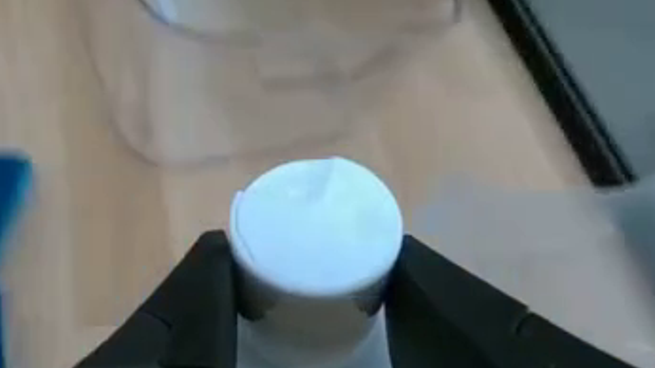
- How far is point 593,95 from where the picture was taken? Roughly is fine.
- around 214 centimeters
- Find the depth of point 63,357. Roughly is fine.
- around 25 centimeters
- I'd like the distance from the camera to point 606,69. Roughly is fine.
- around 228 centimeters
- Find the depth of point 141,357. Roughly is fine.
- around 6 centimeters
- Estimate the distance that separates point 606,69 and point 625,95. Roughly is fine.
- around 13 centimeters
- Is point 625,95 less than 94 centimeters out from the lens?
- no
